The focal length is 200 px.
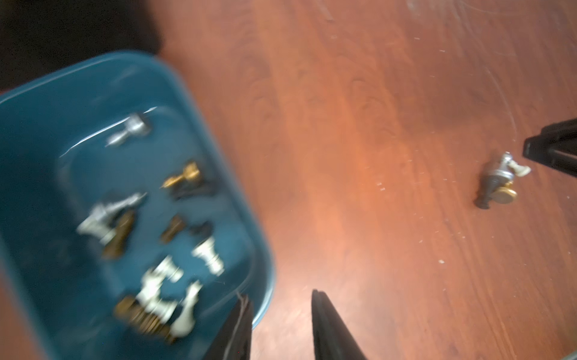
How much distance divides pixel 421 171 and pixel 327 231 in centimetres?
15.0

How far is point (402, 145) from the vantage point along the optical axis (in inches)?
10.63

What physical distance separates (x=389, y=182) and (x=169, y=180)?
261 mm

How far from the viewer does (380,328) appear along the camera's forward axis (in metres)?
0.234

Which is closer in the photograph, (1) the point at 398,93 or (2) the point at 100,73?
(2) the point at 100,73

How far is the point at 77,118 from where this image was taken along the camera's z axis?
0.196 m

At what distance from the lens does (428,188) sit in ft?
0.873

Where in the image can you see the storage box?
(193,102)

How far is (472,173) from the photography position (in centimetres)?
27.7

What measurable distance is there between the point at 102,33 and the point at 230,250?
0.231 m

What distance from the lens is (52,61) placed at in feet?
0.642

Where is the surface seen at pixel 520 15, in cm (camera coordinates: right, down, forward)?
(38.1, -25.6, 32.7)

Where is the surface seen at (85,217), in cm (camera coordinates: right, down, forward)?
(-20.4, 3.3, 20.5)

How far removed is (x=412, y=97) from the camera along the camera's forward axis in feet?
0.926

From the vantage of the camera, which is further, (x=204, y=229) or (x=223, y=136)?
(x=223, y=136)

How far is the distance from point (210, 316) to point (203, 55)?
0.924 ft

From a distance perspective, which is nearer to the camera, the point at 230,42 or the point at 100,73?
the point at 100,73

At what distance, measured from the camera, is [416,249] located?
0.253 m
